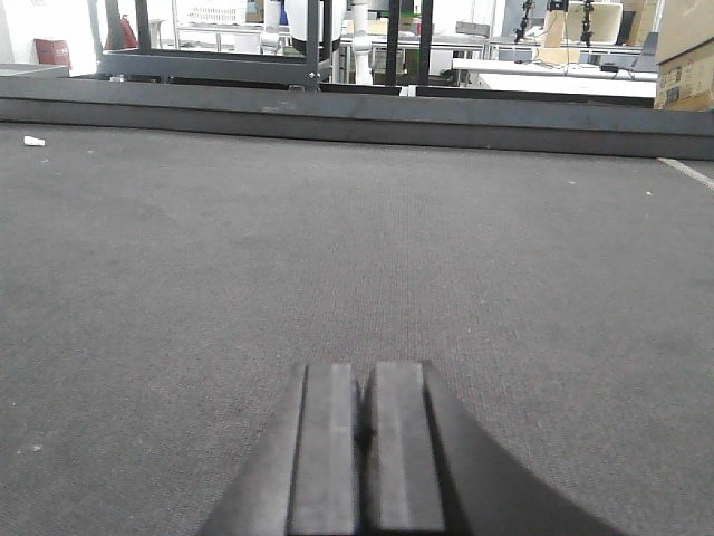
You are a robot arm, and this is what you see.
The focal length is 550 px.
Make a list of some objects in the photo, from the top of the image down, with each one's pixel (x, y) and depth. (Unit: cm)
cardboard box: [685, 25]; 95.2 cm
cardboard box: [686, 80]; 94.9 cm

